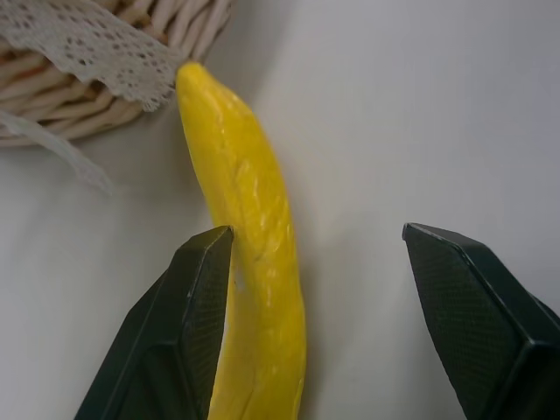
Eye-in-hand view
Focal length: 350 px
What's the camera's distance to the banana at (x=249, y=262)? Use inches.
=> 4.0 in
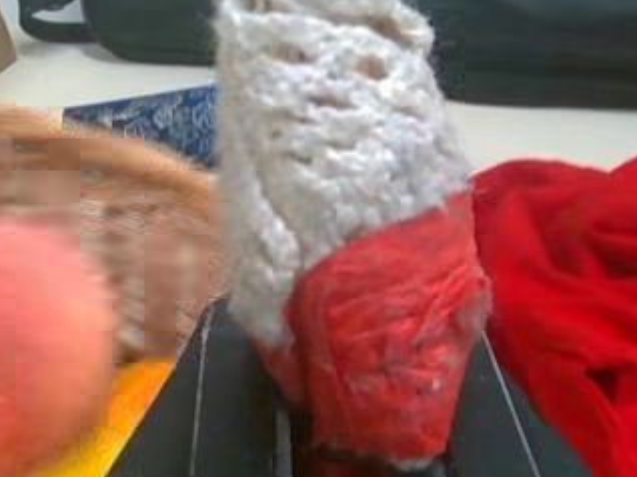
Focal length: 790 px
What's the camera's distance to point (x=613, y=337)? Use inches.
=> 10.2 in
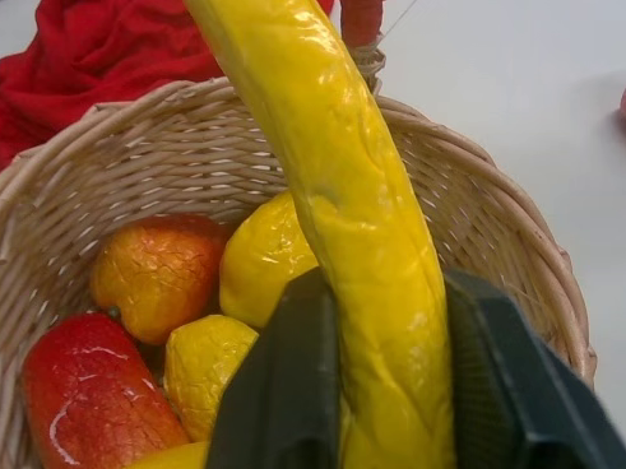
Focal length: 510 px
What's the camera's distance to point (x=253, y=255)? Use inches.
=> 8.1 in
